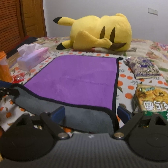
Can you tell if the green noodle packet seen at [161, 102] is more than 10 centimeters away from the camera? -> Yes
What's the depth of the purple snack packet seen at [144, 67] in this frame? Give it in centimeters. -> 28.3 centimeters
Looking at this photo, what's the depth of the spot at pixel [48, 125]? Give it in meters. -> 0.068 meters
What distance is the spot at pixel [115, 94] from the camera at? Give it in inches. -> 9.0 inches
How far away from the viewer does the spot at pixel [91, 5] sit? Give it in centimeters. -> 116.9 centimeters
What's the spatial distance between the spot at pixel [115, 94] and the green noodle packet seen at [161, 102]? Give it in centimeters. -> 11.5 centimeters
